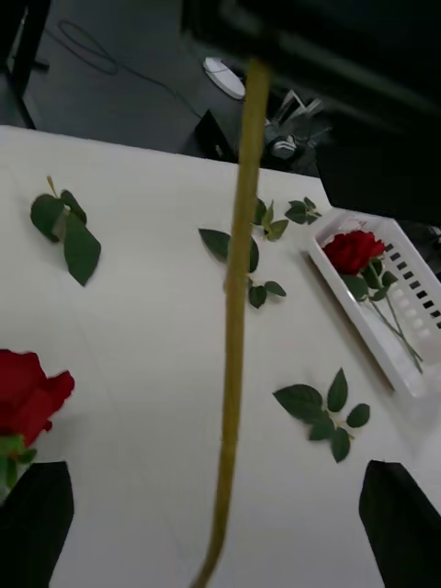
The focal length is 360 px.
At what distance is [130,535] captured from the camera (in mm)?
268

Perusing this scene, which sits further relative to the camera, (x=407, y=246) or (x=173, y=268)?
(x=407, y=246)

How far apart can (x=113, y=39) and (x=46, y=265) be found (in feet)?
9.114

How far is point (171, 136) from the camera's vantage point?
7.338 feet

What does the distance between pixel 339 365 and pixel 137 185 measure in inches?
15.92

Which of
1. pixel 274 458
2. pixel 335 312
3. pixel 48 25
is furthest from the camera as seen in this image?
pixel 48 25

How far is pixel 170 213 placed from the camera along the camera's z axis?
50.3cm

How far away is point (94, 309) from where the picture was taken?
35.0cm

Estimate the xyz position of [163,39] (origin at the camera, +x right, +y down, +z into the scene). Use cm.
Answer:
(-46.3, -217.2, 302.9)

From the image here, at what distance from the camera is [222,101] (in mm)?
3081

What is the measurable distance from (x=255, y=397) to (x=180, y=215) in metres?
0.271

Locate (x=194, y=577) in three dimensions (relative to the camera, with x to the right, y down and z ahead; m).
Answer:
(-0.019, 0.222, 0.279)

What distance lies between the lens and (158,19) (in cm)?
317.3

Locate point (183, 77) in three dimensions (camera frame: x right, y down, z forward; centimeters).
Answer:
(-27.9, -171.8, 283.2)

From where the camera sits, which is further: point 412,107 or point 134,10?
point 134,10

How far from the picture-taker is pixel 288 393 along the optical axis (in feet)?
1.475

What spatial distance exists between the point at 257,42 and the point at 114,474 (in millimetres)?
297

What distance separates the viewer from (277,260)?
24.39 inches

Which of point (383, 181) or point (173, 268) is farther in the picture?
point (173, 268)

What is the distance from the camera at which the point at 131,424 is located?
1.028ft

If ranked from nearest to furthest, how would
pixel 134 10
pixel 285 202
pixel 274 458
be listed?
pixel 274 458 → pixel 285 202 → pixel 134 10

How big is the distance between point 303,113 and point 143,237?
82.74 inches

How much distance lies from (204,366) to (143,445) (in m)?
0.113
